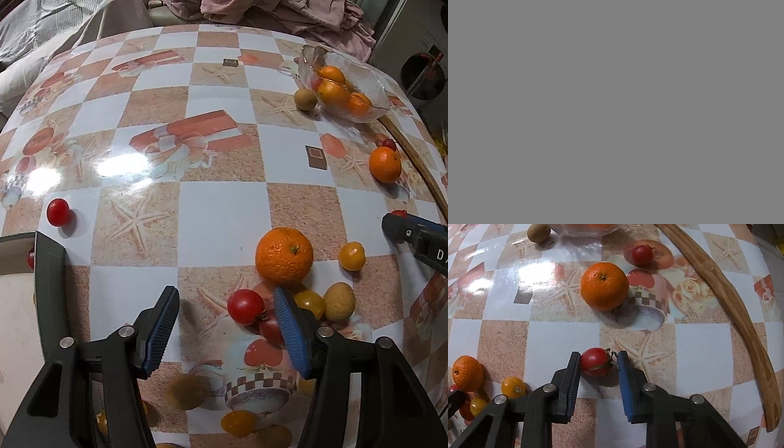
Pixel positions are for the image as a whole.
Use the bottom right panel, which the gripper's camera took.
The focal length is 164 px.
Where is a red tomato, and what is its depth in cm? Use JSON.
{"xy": [596, 362], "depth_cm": 11.2}
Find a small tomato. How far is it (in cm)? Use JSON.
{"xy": [642, 256], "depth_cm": 14.0}
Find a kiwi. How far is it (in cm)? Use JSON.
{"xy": [538, 232], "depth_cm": 15.6}
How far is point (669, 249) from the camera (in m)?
0.156
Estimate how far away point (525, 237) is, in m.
0.180
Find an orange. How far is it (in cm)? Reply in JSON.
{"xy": [604, 286], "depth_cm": 11.5}
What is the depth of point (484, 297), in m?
0.158
